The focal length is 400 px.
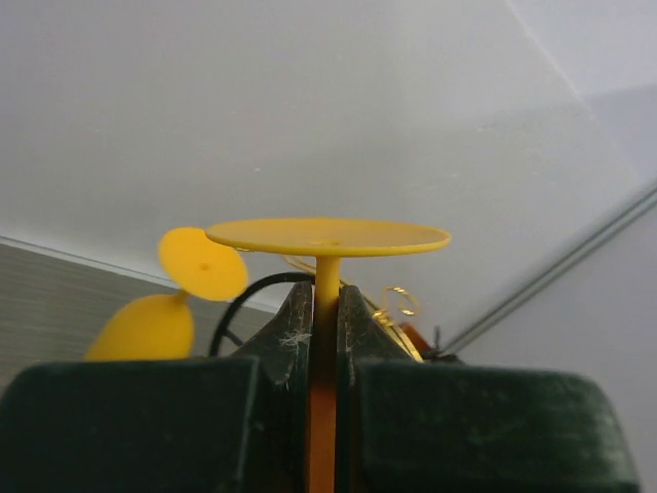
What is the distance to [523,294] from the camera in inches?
36.67

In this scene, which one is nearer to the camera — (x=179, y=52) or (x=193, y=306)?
(x=179, y=52)

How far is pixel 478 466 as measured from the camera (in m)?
0.029

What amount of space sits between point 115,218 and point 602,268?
3.003 feet

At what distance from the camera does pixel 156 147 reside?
494mm

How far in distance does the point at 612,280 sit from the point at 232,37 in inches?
32.91

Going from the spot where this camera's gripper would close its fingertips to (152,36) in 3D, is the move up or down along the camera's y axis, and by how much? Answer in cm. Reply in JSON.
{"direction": "up", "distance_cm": 23.5}

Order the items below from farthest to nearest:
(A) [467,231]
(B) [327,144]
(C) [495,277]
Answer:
(C) [495,277]
(A) [467,231]
(B) [327,144]

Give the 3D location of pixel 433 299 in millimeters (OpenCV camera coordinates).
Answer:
(232, 114, 886)

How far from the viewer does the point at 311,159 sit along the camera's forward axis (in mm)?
564

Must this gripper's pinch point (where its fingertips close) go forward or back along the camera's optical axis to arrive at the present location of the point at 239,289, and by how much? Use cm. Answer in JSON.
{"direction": "forward", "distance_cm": 17.1}

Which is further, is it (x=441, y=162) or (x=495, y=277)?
(x=495, y=277)

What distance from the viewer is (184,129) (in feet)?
1.603

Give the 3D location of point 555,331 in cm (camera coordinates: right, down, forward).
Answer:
(49.4, 18.2, 86.7)

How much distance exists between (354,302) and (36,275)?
1.737 feet

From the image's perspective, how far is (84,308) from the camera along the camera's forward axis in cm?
50.8

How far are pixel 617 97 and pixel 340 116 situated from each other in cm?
45.2

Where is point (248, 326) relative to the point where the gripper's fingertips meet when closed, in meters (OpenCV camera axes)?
(-0.130, 0.114, 0.521)

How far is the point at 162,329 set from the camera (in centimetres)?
34.0

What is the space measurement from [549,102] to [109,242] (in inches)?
26.79

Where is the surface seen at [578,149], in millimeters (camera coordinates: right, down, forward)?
(427, -168, 680)

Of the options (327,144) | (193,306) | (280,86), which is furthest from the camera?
(193,306)

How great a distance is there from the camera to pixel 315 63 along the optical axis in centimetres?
47.5

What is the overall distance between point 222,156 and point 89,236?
221 mm

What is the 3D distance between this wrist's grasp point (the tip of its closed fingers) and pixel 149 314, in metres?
0.247

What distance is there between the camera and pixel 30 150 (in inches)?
18.03

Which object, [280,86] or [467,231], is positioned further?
[467,231]
